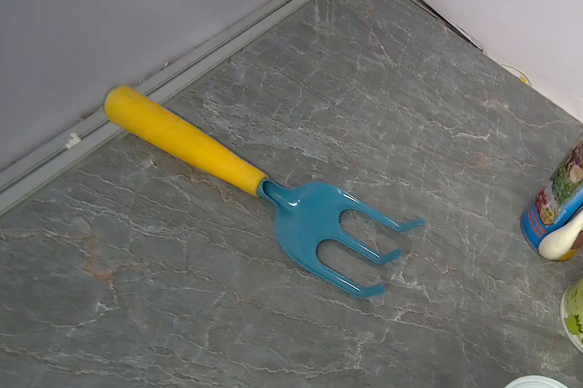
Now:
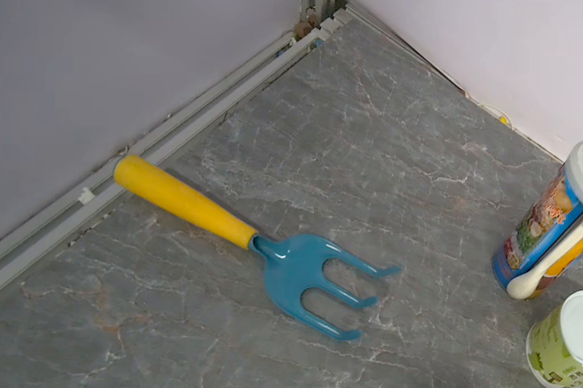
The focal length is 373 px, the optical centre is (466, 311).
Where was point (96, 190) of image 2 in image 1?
[85, 136]
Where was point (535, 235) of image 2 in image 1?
[575, 181]
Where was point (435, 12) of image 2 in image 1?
out of view
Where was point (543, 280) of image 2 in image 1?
[580, 235]
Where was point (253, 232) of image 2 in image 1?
[262, 176]
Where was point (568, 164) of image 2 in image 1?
out of view
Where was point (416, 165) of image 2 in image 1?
[436, 119]
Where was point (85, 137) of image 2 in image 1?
[72, 74]
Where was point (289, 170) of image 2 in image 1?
[300, 117]
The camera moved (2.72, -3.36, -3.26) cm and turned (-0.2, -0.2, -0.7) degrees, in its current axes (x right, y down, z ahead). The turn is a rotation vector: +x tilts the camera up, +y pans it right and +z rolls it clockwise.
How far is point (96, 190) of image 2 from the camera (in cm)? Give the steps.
Same point in image 1: (85, 136)
Lens distortion: small, but non-square pixels can throw off triangulation
Depth: about 32.2 cm
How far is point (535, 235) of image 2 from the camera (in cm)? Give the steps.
Same point in image 1: (575, 181)
Lens distortion: small, but non-square pixels can throw off triangulation
Depth: about 32.3 cm
